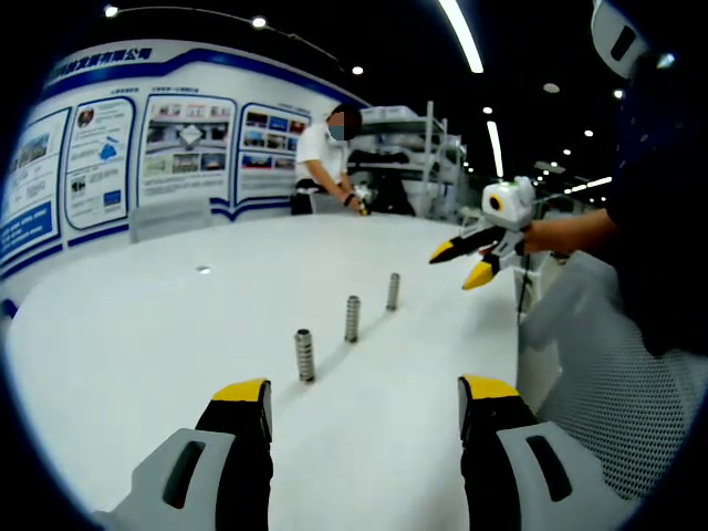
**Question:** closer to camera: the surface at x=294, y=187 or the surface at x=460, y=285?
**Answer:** The surface at x=460, y=285.

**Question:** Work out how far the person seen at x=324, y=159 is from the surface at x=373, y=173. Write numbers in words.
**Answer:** Fifty-six inches.

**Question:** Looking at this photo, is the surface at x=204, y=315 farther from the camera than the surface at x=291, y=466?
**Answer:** Yes.

